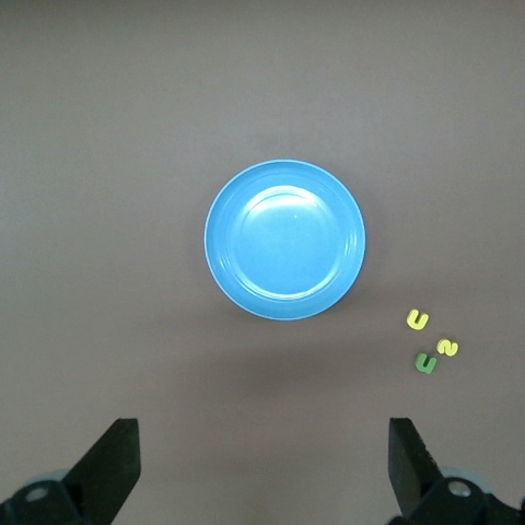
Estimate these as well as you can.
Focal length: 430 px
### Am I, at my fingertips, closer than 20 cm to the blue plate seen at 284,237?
no

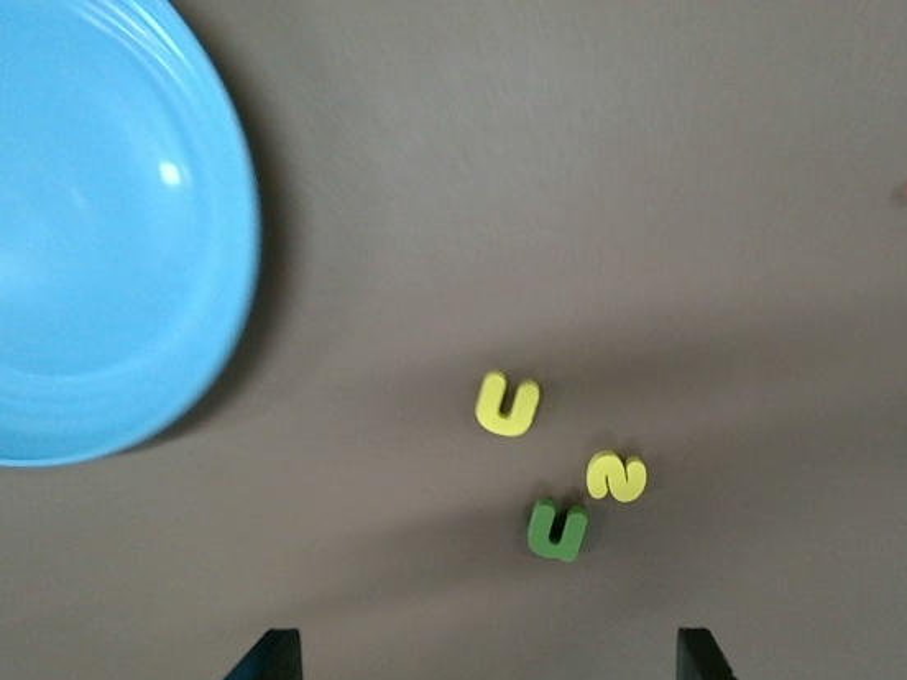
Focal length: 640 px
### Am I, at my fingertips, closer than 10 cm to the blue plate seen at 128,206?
no

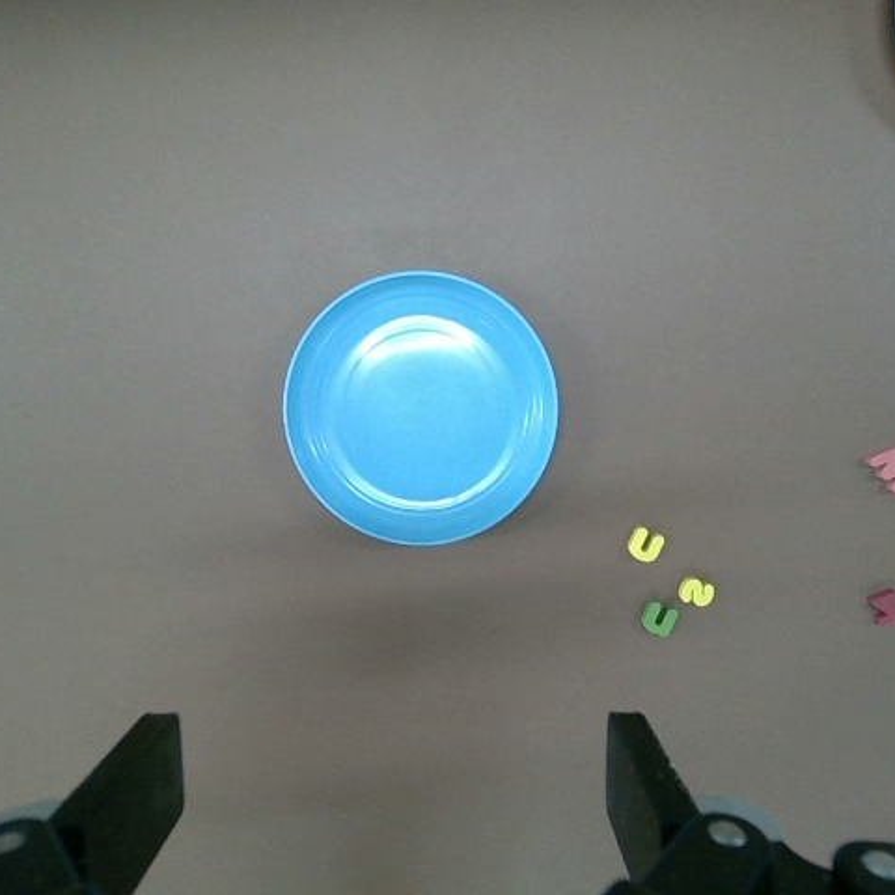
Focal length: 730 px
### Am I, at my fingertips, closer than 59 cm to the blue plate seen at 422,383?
yes

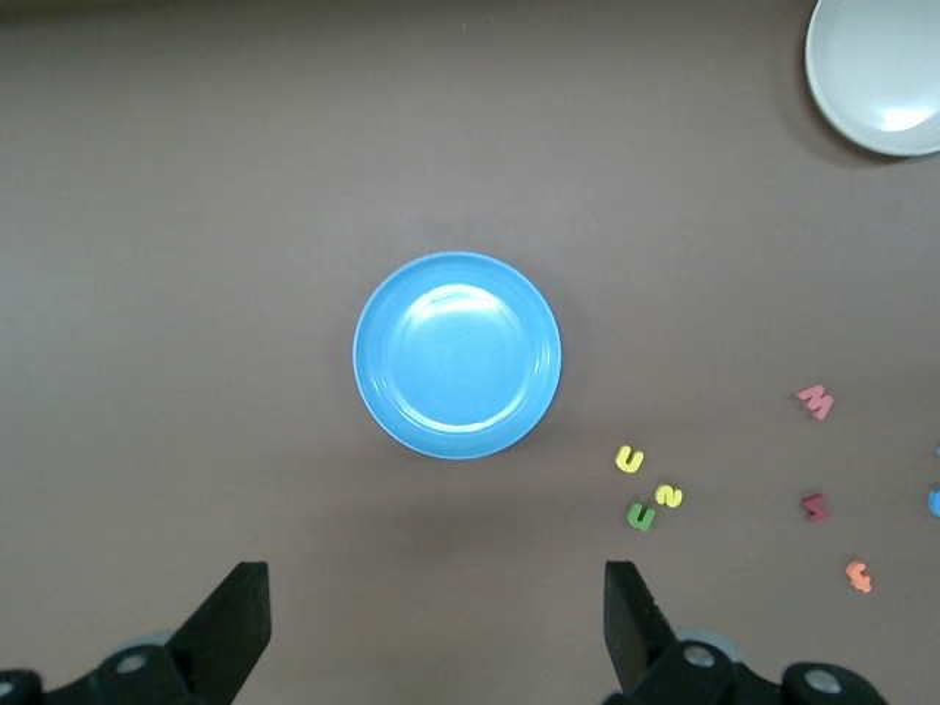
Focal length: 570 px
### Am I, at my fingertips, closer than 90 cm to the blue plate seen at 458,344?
yes

